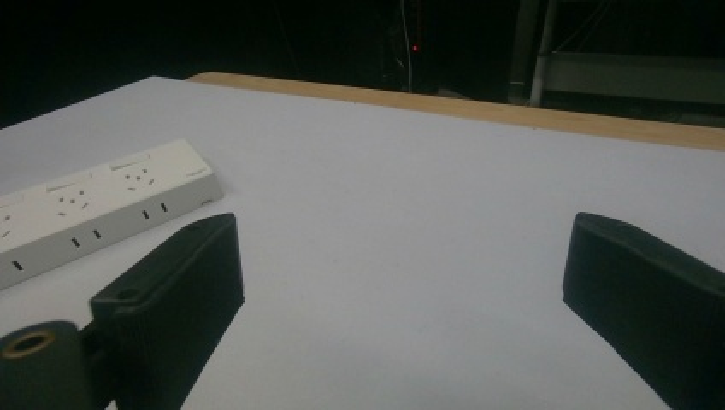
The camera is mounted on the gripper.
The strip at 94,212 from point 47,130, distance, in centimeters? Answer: It's about 30.6 cm.
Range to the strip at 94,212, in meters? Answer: 0.251 m or so.
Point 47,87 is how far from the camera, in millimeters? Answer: It's 718 mm away.
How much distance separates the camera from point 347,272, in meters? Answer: About 0.219 m from the camera.
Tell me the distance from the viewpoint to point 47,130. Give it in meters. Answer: 0.455 m.
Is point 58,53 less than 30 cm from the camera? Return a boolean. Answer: false
